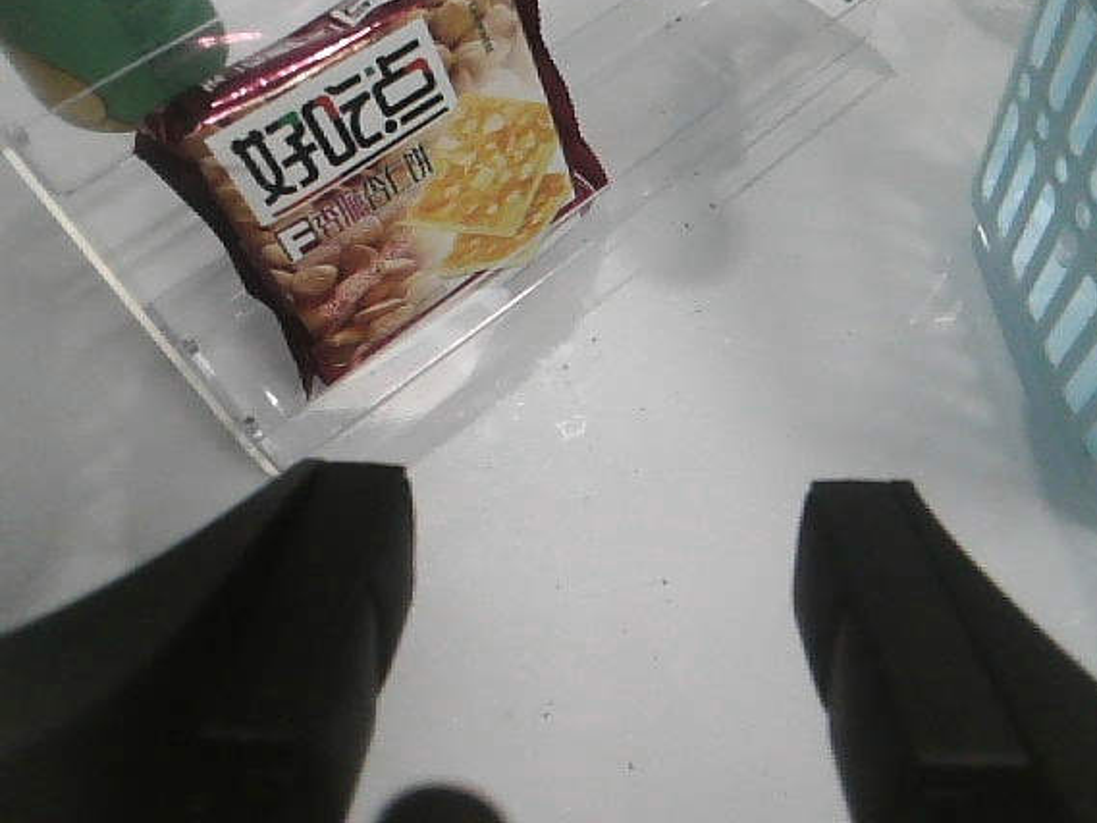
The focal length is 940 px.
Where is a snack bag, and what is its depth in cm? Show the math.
Pixel: (392, 157)
Edges: (230, 253), (548, 60)
Size in pixels = sqrt((548 - 230)^2 + (253 - 60)^2) = 372 px
Real size ≈ 13.3 cm
Distance from the camera = focal length * real size / size in pixels = 940 * 13.3 / 372 = 33.6 cm
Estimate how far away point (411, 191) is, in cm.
33.5
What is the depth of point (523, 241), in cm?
38.6
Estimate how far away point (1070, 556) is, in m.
0.342
